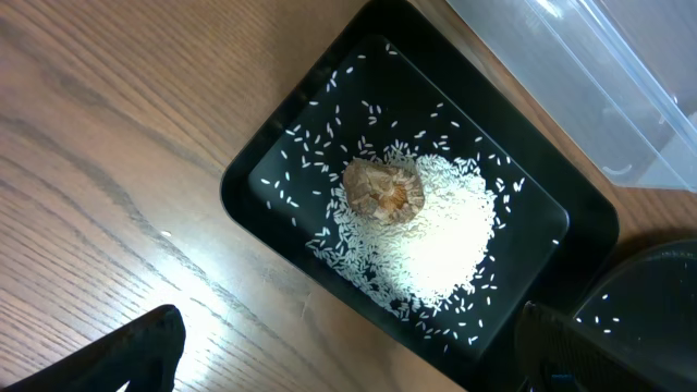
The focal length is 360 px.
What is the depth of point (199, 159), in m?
0.254
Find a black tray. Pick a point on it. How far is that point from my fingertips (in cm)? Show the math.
Where the fingertips would meet: pixel (347, 321), depth ~ 9.5 cm
Black tray: pixel (412, 74), depth ~ 28.3 cm
Forward = object depth - fingertip depth = 28.3 - 9.5 = 18.8 cm
Right of the fingertips ~ 5.0 cm
Down from the fingertips ~ -13.1 cm
Straight-line distance = sqrt(forward**2 + right**2 + down**2) = sqrt(18.8**2 + 5.0**2 + (-13.1)**2) = 23.5 cm
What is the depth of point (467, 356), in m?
0.305
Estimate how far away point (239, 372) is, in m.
0.266
